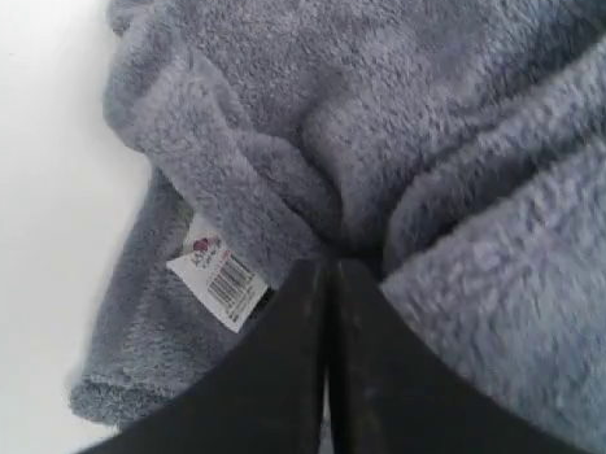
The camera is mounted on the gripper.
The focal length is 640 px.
### How deep is the small white label @ x=226, y=286 relative to the fingertips, in the gripper's pointing direction? Report lengths in centimeters. No need to be exact.
About 10 centimeters

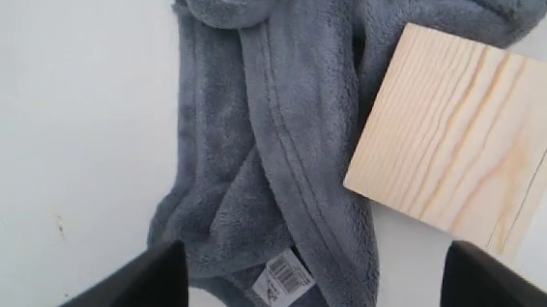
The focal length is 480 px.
### How deep is the small white label @ x=284, y=281 relative to the fingertips, in the gripper's pointing direction? Report lengths in centimeters. No need to be exact.
About 16 centimeters

